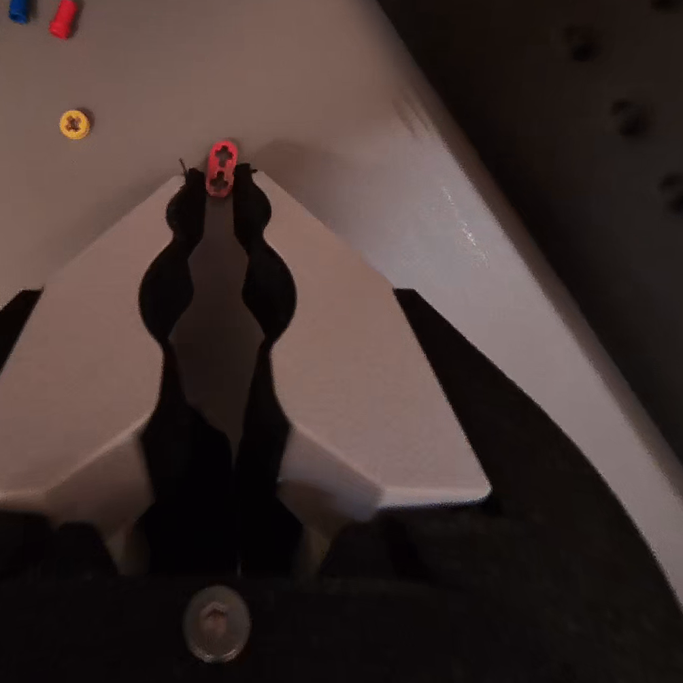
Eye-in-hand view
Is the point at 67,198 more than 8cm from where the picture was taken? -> Yes.
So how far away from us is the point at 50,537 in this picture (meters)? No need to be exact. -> 0.06m.
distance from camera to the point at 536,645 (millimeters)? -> 59mm.
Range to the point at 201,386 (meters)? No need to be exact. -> 0.15m.
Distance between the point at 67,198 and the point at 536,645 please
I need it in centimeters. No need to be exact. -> 14cm.
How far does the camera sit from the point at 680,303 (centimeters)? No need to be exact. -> 15cm.
